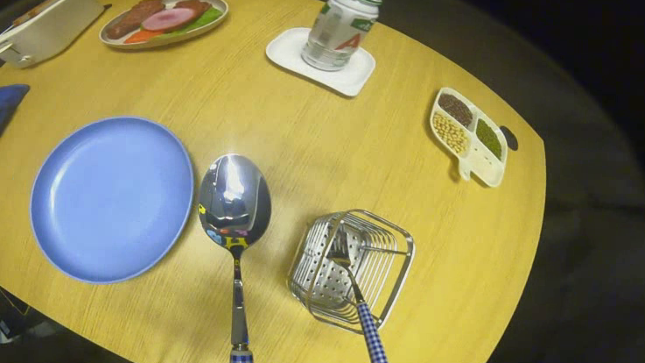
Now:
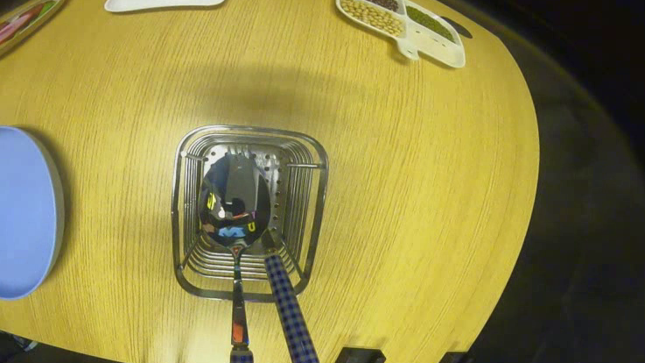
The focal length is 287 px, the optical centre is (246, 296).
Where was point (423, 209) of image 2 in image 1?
[438, 297]
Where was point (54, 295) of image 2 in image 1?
[125, 294]
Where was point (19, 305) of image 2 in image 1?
[77, 291]
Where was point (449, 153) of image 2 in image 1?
[466, 258]
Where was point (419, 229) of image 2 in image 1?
[432, 311]
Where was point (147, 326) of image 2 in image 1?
[205, 347]
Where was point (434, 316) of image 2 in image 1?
out of view
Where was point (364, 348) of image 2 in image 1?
out of view
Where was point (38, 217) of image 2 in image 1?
[150, 221]
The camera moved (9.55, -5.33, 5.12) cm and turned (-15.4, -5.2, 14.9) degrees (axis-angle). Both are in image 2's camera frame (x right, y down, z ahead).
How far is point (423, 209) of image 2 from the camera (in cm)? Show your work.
In image 1: (438, 297)
Lens distortion: too large to triangulate
Depth ≈ 23.6 cm
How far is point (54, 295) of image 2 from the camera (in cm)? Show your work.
In image 1: (125, 294)
Lens distortion: too large to triangulate
Depth ≈ 27.4 cm
